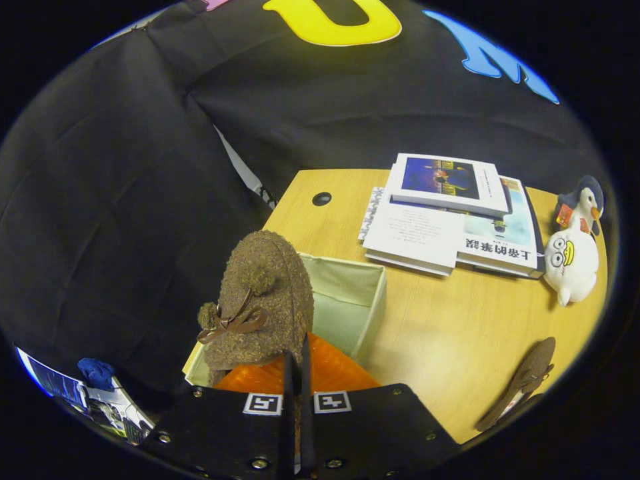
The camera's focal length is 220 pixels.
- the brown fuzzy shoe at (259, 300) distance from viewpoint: 13 cm
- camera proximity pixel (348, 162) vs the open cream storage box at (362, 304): the open cream storage box at (362, 304)
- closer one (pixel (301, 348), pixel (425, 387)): pixel (301, 348)
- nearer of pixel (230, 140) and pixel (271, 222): pixel (271, 222)
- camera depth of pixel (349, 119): 54 cm
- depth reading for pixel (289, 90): 50 cm
